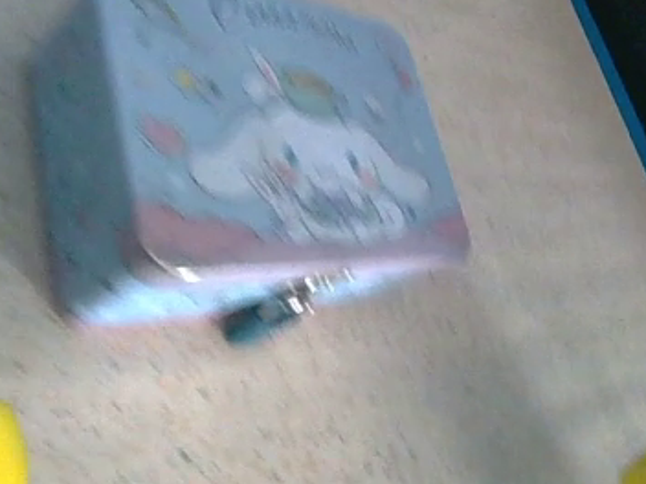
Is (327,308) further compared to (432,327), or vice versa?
(432,327)

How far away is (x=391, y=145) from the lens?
0.328 metres

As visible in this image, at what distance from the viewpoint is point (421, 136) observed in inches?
13.62

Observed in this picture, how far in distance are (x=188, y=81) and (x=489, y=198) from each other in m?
0.299

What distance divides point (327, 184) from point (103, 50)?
99 mm

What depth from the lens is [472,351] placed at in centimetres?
43.1

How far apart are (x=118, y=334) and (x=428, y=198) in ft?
0.483

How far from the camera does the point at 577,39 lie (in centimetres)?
73.9

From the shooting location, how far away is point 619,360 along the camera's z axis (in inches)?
21.20

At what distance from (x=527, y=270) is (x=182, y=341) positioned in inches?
11.09

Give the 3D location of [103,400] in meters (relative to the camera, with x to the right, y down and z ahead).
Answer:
(-0.083, 0.060, 0.281)

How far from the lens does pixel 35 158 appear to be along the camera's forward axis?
0.976 feet

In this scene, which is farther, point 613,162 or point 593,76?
point 593,76

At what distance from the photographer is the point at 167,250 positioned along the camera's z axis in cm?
23.2

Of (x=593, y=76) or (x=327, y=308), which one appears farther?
(x=593, y=76)

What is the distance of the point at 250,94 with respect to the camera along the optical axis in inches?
11.05

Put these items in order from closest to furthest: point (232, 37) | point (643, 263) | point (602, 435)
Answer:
point (232, 37) → point (602, 435) → point (643, 263)

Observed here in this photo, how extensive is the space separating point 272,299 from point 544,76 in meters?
0.451

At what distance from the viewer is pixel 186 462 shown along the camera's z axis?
293 mm

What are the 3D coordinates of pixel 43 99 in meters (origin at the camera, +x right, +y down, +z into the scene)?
(-0.113, -0.058, 0.290)

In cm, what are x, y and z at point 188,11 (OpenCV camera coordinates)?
(-5.3, -9.0, 27.5)

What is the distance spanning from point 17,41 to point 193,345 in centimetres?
15.3

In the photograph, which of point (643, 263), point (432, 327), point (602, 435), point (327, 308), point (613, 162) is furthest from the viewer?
point (613, 162)
